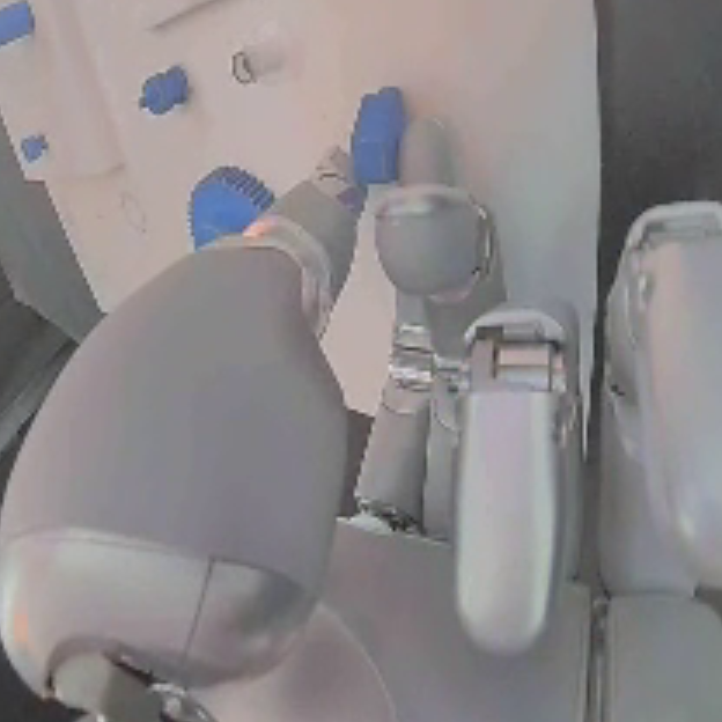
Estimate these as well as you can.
<question>what depth is pixel (359, 376) at
[centimetres]</question>
<answer>21.5</answer>
<question>gear visible? Yes or no?</question>
<answer>yes</answer>
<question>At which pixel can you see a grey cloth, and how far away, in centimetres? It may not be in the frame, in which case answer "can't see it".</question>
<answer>can't see it</answer>
